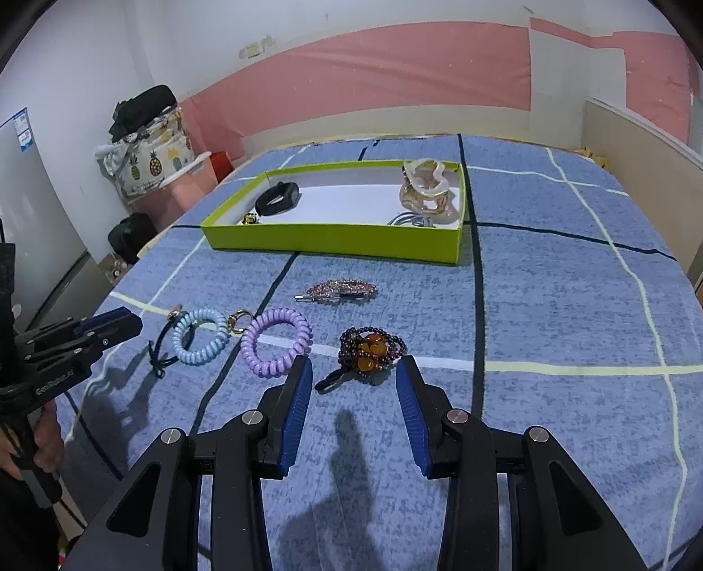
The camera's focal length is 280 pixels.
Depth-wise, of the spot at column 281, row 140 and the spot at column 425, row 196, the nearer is the spot at column 425, row 196.
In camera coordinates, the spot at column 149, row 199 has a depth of 1180 mm.
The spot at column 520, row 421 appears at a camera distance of 116 mm.
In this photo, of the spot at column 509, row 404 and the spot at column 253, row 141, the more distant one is the spot at column 253, row 141.
